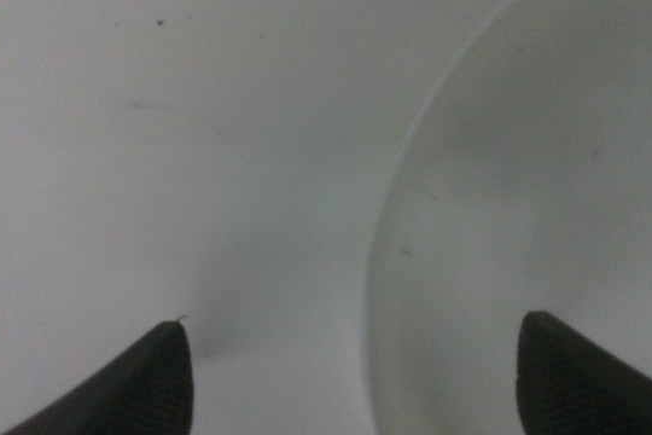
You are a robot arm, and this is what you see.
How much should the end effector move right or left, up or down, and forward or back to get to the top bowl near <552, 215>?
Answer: right: 5.3 cm, then up: 1.8 cm, then forward: 3.5 cm
